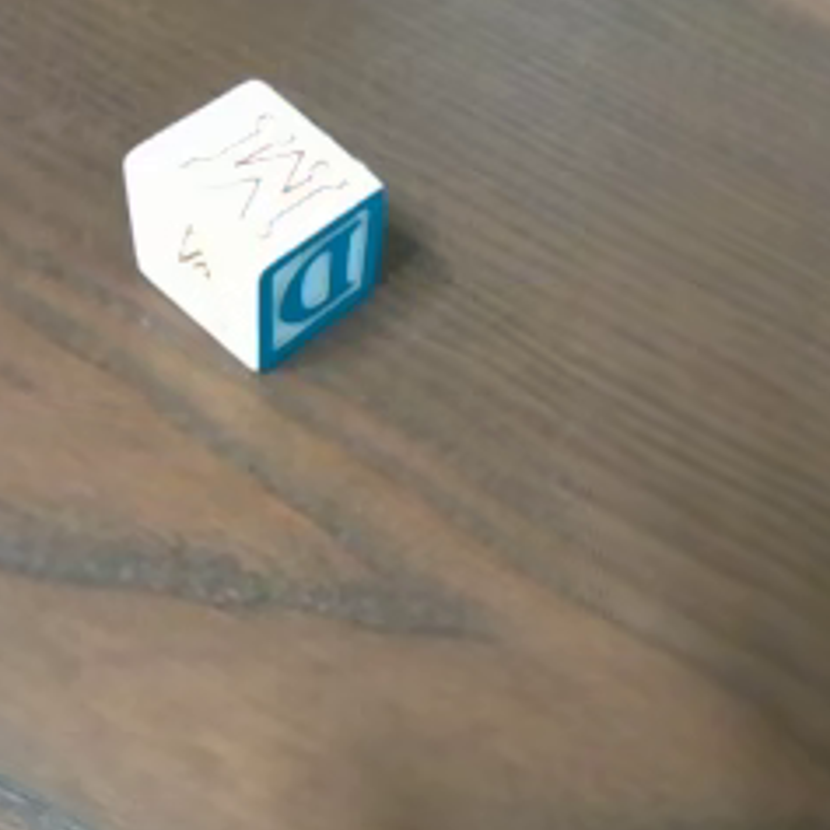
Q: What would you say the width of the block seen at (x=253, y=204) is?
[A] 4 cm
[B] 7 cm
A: [A] 4 cm
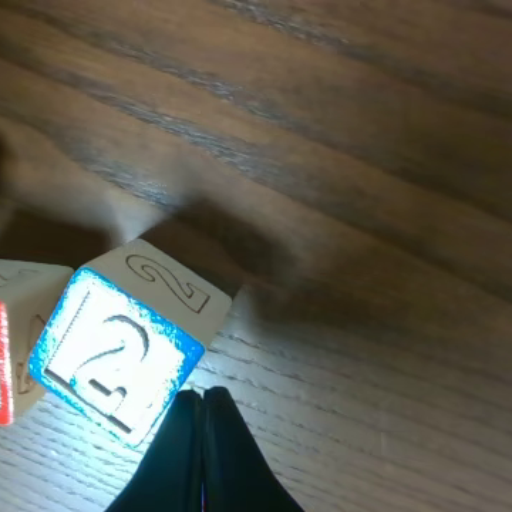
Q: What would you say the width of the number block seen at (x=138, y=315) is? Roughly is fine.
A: 3 cm
